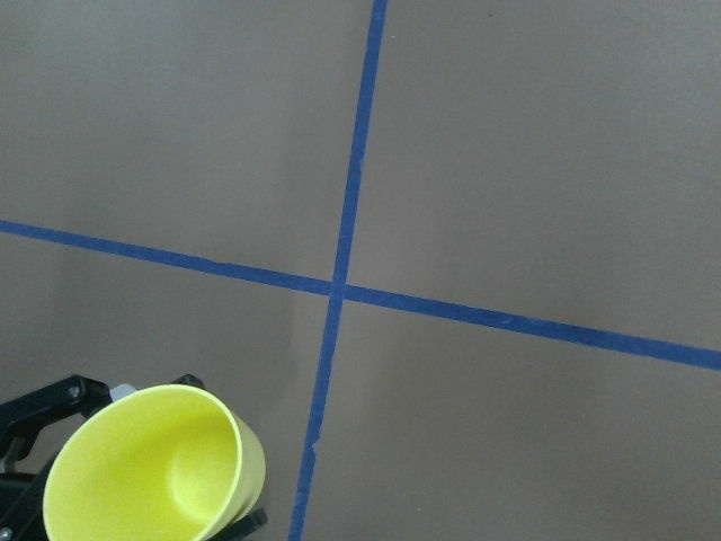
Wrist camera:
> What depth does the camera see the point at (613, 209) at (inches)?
11.6 inches
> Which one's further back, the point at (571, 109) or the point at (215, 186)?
the point at (215, 186)
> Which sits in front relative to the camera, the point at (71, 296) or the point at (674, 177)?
the point at (674, 177)
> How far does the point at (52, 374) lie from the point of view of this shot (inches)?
16.4 inches
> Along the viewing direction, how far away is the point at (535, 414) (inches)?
11.8 inches
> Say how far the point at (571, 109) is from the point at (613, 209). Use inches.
2.5 inches
